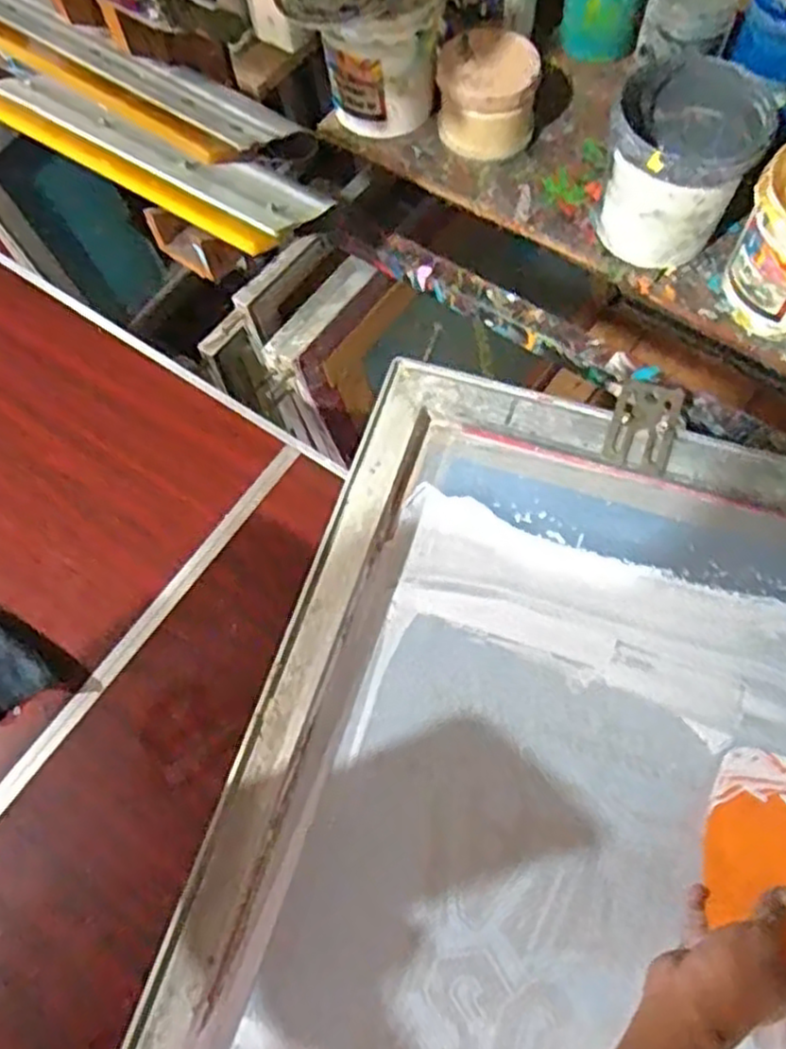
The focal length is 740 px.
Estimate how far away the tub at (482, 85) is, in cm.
73.0
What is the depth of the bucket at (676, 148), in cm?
65.7
